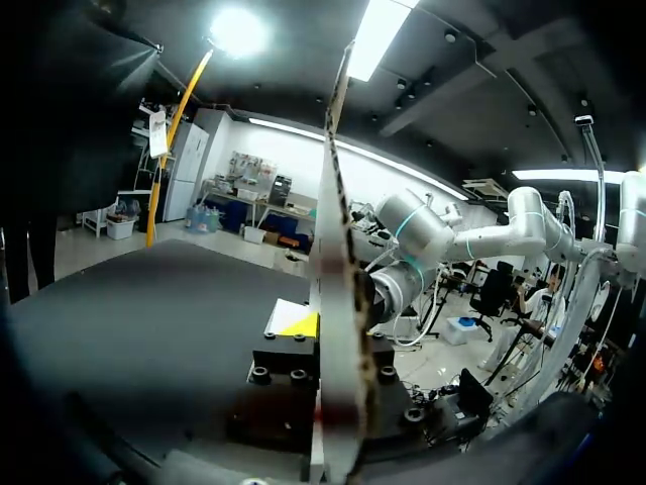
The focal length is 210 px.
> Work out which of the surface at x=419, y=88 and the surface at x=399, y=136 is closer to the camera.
the surface at x=419, y=88
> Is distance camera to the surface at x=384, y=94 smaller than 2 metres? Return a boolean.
false
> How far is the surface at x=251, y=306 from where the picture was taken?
0.44 metres
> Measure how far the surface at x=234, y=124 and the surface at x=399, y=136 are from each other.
3.99 metres
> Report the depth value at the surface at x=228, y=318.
0.36 metres
